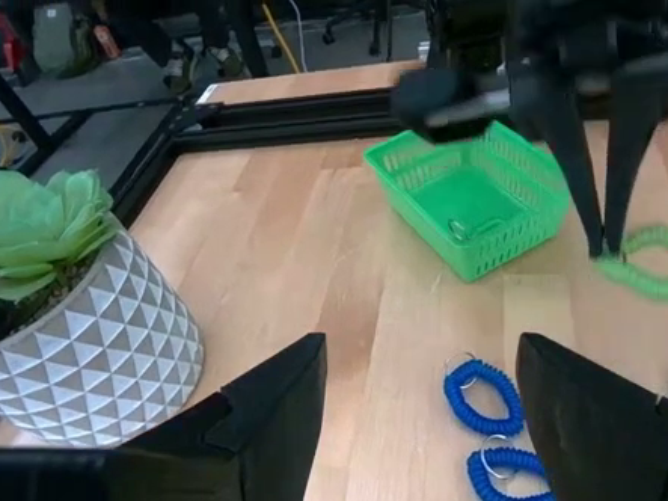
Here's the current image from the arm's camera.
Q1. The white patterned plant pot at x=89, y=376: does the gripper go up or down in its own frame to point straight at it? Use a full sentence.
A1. For pointing at the white patterned plant pot at x=89, y=376, the required vertical shift in the gripper frame is down.

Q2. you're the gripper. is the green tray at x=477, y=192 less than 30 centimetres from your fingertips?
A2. no

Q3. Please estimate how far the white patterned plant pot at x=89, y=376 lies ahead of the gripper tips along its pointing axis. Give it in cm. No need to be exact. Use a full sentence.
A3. Measured along the approach axis, the fingertips are short of the white patterned plant pot at x=89, y=376 by 15 centimetres.

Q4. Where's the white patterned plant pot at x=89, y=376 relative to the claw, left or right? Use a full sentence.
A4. The lateral correction needed for the white patterned plant pot at x=89, y=376 is to the left.

